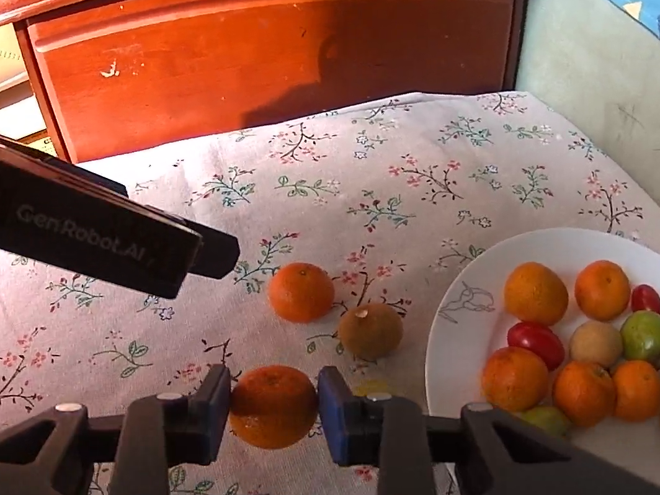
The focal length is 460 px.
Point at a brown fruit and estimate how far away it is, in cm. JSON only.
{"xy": [369, 330], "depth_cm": 20.8}
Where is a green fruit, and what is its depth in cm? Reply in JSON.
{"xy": [648, 338], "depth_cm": 16.6}
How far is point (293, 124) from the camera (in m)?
0.38
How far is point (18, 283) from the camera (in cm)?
27.8
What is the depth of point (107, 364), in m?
0.23
